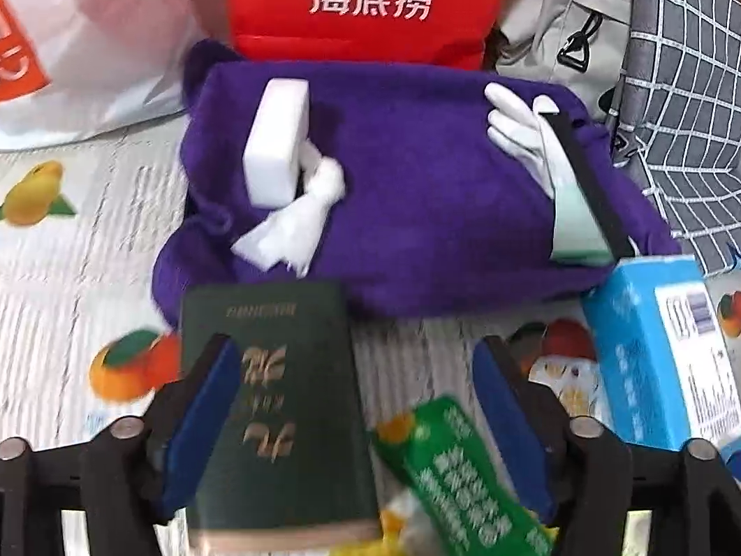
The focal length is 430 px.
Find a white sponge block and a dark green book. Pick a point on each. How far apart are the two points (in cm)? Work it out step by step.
White sponge block: at (272, 158), depth: about 24.9 cm
Dark green book: at (287, 479), depth: about 14.6 cm
Gap across the image: about 14.1 cm
Depth gap = 24.9 - 14.6 = 10.3 cm
Distance = sqrt(gap across the image^2 + depth gap^2) = sqrt(14.1^2 + 10.3^2) = 17.5 cm
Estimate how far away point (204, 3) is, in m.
0.322
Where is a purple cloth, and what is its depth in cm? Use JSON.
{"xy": [438, 227], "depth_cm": 29.3}
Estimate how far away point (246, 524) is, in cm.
13.3
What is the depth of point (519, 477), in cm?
7.4
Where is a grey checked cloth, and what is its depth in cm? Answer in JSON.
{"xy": [679, 119], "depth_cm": 33.1}
